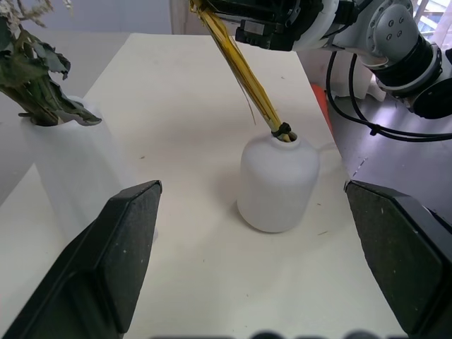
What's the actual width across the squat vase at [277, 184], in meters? Around 0.064 m across.
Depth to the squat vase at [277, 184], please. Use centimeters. The depth is 22.9 cm.
